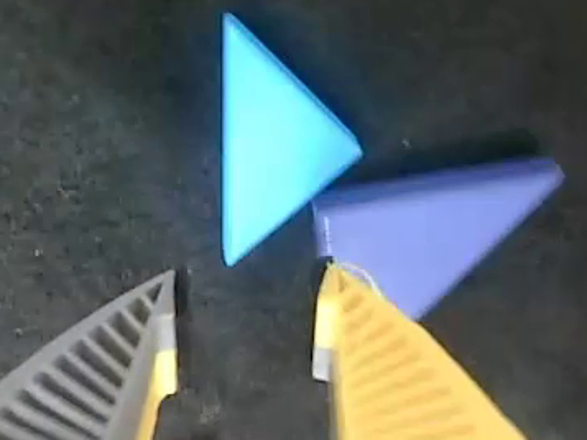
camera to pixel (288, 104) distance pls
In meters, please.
The camera is 0.130m from pixel (288, 104).
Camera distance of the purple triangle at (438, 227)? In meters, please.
0.147m from the camera.
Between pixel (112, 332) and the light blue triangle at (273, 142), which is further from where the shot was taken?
Looks like the light blue triangle at (273, 142).
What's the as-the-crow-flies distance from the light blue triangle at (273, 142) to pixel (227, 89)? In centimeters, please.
Estimated: 1.3cm.
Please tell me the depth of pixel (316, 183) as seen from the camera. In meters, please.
Roughly 0.141m from the viewpoint.
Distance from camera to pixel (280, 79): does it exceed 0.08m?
yes
